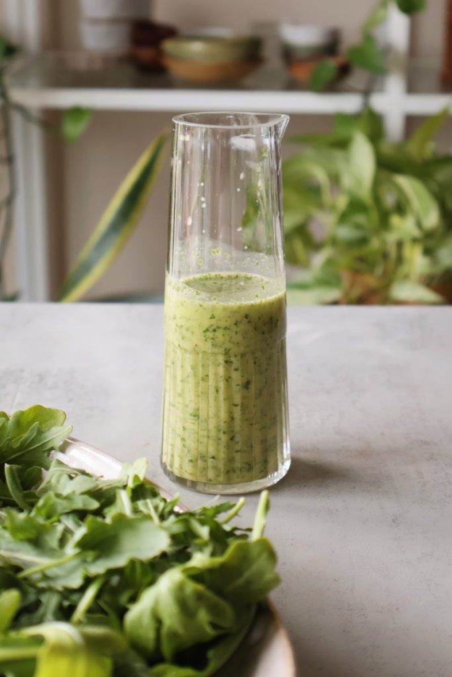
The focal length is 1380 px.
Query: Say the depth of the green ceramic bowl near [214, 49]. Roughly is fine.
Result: Approximately 182 centimetres.
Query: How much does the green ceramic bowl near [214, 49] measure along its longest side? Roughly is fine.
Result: Somewhere around 13 centimetres.
